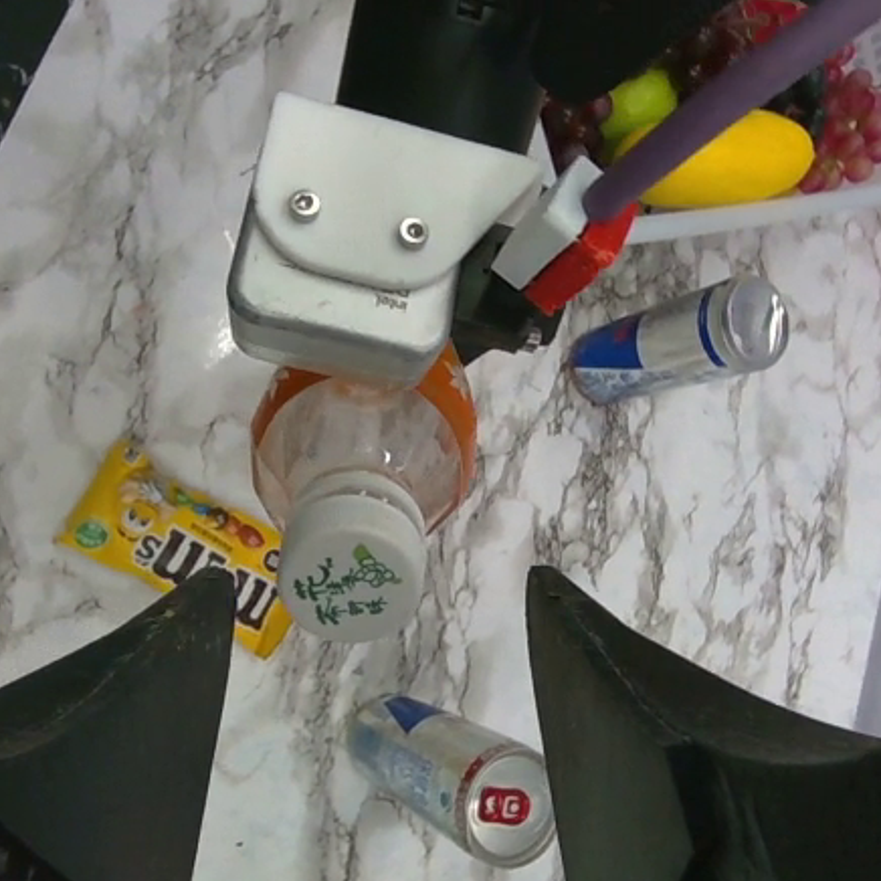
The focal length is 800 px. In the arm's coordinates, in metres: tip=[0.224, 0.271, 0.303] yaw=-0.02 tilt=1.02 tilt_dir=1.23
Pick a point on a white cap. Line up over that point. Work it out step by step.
White cap: pixel (352, 564)
Where the gripper would land: (358, 585)
Gap right in the picture ≈ -0.002 m
Gap up in the picture ≈ 0.004 m
Picture right, in the arm's axes = (cos(yaw), sin(yaw)) = (cos(-0.02), sin(-0.02)) = (1.000, -0.020)
Picture up, in the arm's axes = (-sin(yaw), cos(yaw)) = (0.020, 1.000)
Move = gap right * picture right + gap up * picture up = -0.002 * (1.000, -0.020) + 0.004 * (0.020, 1.000) = (-0.002, 0.004) m
New position = tip + move = (0.224, 0.271) + (-0.002, 0.004) = (0.222, 0.275) m
Length of the move = sqrt((-0.002)^2 + 0.004^2) = 0.004 m
Lined up already (within 0.02 m)? 0.004 < 0.02, so yes
